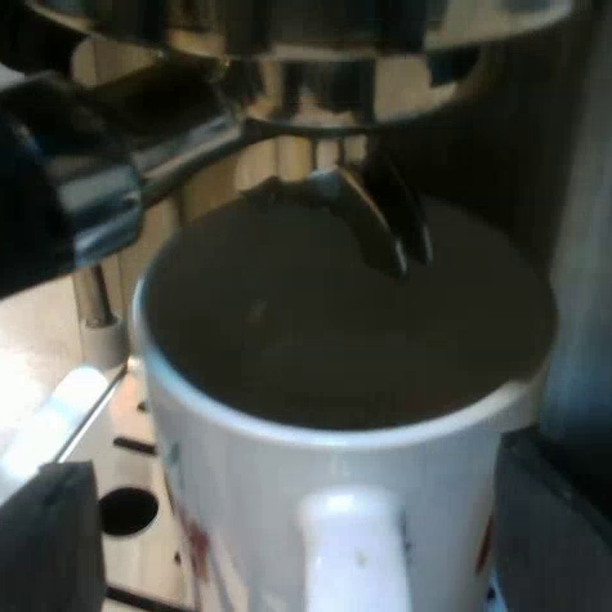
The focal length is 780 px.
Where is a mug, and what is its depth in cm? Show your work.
Pixel: (335, 398)
Opposite edges: (150, 403), (536, 403)
Span in pixels = 536 - 150 = 386 px
Real span: about 6.9 cm
Depth = focal length * real span / span in pixels = 780 * 6.9 / 386 = 13.9 cm
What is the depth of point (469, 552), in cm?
15.4
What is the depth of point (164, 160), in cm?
11.0
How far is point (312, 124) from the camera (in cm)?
11.7
